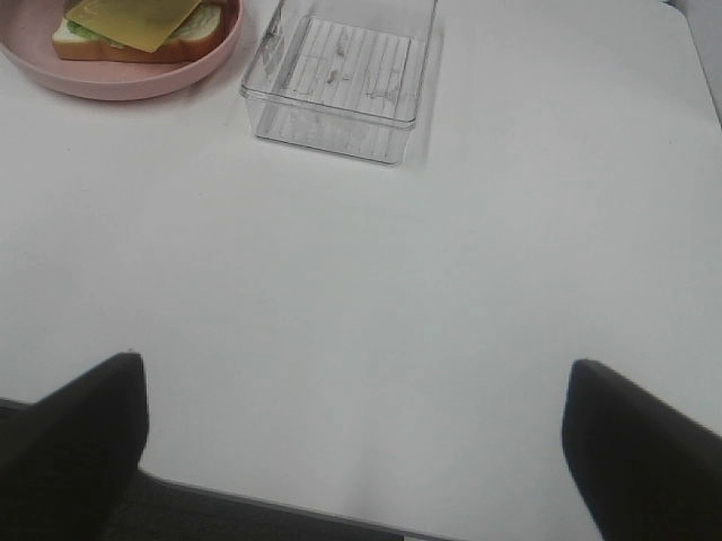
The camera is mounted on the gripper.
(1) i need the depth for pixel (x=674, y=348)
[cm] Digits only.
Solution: 37.9
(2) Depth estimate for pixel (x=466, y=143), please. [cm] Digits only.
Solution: 46.7
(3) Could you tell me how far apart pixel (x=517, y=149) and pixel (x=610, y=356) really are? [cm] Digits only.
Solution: 18.6
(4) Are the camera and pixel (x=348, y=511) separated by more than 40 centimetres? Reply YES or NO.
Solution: NO
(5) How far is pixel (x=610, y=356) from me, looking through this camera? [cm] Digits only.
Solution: 37.0
